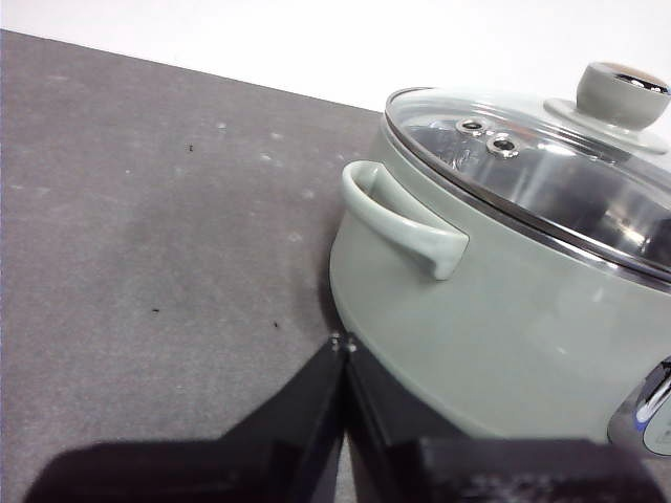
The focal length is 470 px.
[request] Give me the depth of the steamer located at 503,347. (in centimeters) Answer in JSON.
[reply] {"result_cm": 21.6}
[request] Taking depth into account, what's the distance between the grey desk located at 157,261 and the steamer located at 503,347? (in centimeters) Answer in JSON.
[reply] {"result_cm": 23.0}
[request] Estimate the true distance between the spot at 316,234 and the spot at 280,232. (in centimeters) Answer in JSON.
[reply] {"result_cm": 3.1}
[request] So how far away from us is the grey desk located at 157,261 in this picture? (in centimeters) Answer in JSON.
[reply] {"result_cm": 32.5}
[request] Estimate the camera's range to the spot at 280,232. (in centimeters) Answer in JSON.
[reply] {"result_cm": 39.7}
